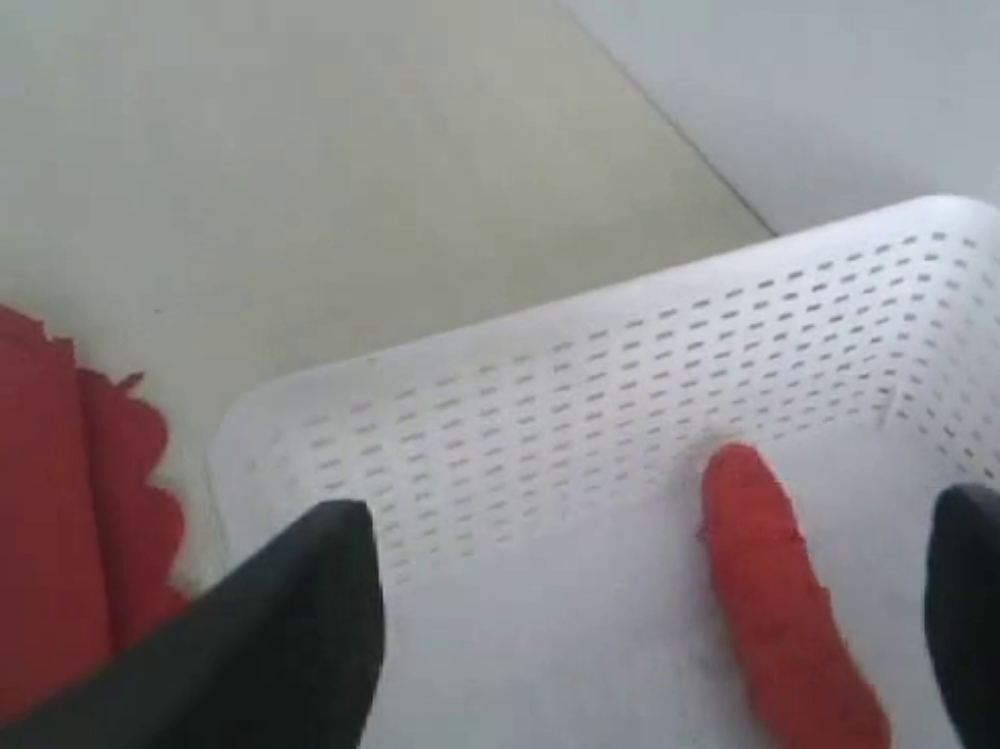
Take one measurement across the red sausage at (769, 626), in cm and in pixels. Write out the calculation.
Real size: about 3.0 cm
Opposite edges: (731, 643), (830, 600)
Size in pixels = sqrt((830 - 731)^2 + (643 - 600)^2) = 108 px
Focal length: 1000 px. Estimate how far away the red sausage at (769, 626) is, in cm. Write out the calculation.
Depth = focal length * real size / size in pixels = 1000 * 3.0 / 108 = 27.8 cm
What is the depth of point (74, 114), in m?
0.443
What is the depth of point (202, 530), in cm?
29.5
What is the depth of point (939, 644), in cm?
11.7
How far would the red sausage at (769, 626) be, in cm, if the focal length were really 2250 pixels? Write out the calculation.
Depth = focal length * real size / size in pixels = 2250 * 3.0 / 108 = 62.5 cm
